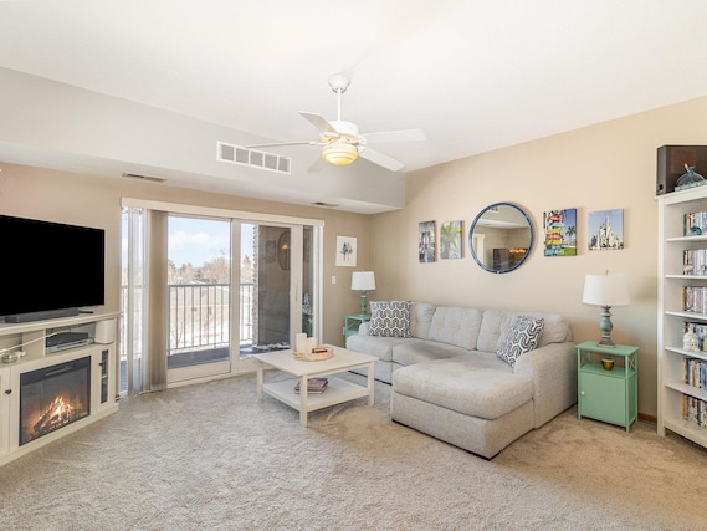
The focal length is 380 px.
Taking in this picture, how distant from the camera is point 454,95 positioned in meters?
2.97

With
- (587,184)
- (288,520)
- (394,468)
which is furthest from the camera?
(587,184)

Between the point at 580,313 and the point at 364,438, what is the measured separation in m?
2.40

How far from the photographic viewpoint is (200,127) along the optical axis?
11.7 feet

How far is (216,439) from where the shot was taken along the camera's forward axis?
2.89 metres

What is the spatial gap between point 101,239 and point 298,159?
6.73 ft

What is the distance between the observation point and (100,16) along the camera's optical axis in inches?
84.6

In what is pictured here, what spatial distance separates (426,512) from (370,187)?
3772 millimetres

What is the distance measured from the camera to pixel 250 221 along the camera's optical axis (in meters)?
4.79

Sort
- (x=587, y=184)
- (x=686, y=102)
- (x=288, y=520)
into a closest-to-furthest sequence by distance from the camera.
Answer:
1. (x=288, y=520)
2. (x=686, y=102)
3. (x=587, y=184)

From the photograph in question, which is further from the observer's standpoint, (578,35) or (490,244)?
(490,244)

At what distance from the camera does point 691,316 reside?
106 inches

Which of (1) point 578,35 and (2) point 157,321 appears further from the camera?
(2) point 157,321

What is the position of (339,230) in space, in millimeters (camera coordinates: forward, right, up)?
(5671, -198, 516)

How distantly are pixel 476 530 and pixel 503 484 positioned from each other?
48 centimetres

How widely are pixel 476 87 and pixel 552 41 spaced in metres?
0.65

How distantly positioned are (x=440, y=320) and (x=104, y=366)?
336cm

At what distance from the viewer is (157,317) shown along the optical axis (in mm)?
4069

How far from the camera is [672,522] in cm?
187

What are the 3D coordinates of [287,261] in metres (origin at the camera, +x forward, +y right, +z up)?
(5.19, -0.89, 0.05)

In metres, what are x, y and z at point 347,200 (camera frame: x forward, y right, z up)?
(4.83, -0.07, 0.82)

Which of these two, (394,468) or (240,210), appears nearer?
(394,468)

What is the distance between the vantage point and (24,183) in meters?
3.34
